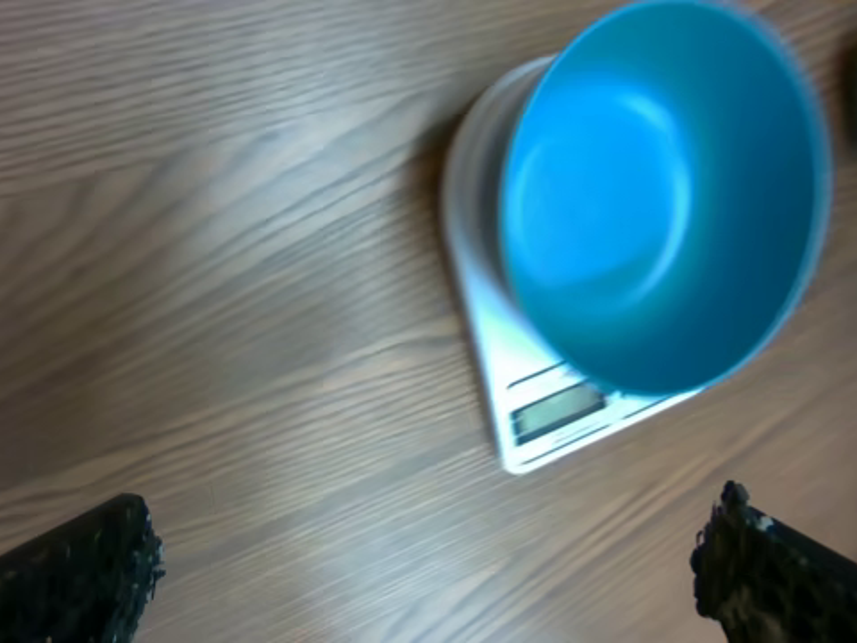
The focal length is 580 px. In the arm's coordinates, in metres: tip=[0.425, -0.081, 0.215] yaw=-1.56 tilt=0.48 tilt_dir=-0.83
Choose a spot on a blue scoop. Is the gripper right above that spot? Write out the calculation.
Blue scoop: pixel (665, 179)
Spot straight below the gripper: (284, 328)
Error right in the image ≈ 0.200 m
Error up in the image ≈ 0.079 m
Image right, in the arm's axes = (cos(yaw), sin(yaw)) = (cos(-1.56), sin(-1.56)) = (0.011, -1.000)
Image up, in the arm's axes = (-sin(yaw), cos(yaw)) = (1.000, 0.011)
Move = error right * image right + error up * image up = 0.200 * (0.011, -1.000) + 0.079 * (1.000, 0.011) = (0.081, -0.199) m
New position = tip + move = (0.425, -0.081) + (0.081, -0.199) = (0.506, -0.280) m
Length of the move = sqrt(0.081^2 + (-0.199)^2) = 0.215 m
Lined up (within 0.02 m)? 0.215 >= 0.02, so no
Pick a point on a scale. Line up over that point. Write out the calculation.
Scale: pixel (554, 413)
Spot straight below the gripper: (284, 328)
Error right in the image ≈ 0.151 m
Error up in the image ≈ -0.056 m
Image right, in the arm's axes = (cos(yaw), sin(yaw)) = (cos(-1.56), sin(-1.56)) = (0.011, -1.000)
Image up, in the arm's axes = (-sin(yaw), cos(yaw)) = (1.000, 0.011)
Move = error right * image right + error up * image up = 0.151 * (0.011, -1.000) + (-0.056) * (1.000, 0.011) = (-0.054, -0.152) m
New position = tip + move = (0.425, -0.081) + (-0.054, -0.152) = (0.371, -0.233) m
Length of the move = sqrt((-0.054)^2 + (-0.152)^2) = 0.161 m
Lined up already (within 0.02 m)? 0.161 >= 0.02, so no
